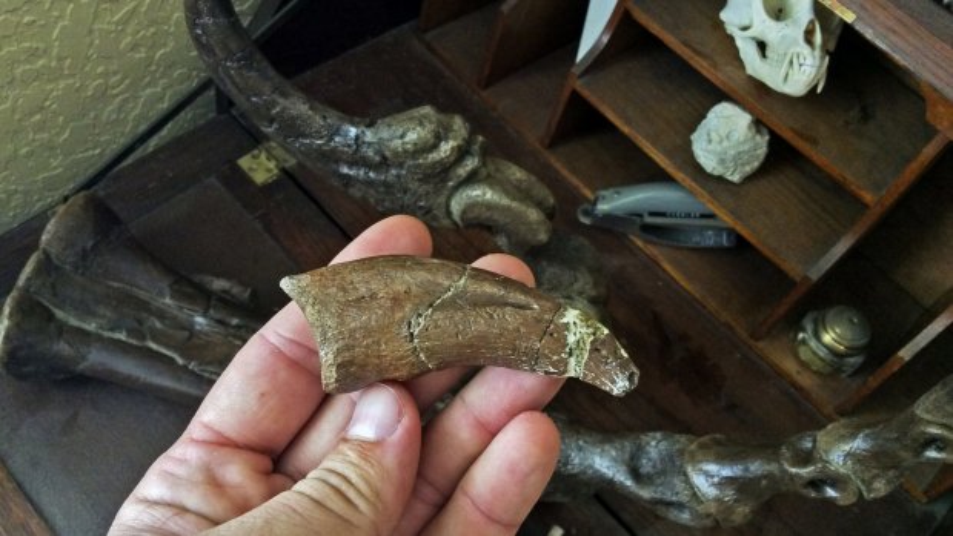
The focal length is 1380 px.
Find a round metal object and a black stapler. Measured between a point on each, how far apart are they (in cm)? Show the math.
Round metal object: pixel (833, 340), depth ≈ 95.3 cm
Black stapler: pixel (658, 215), depth ≈ 101.9 cm
Difference in the image plane ≈ 14.3 cm
Depth difference = 101.9 - 95.3 = 6.6 cm
Distance = sqrt(difference in the image plane^2 + depth difference^2) = sqrt(14.3^2 + 6.6^2) = 15.7 cm
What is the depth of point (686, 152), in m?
0.977
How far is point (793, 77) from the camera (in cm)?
89.2
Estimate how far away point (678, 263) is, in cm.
102.5
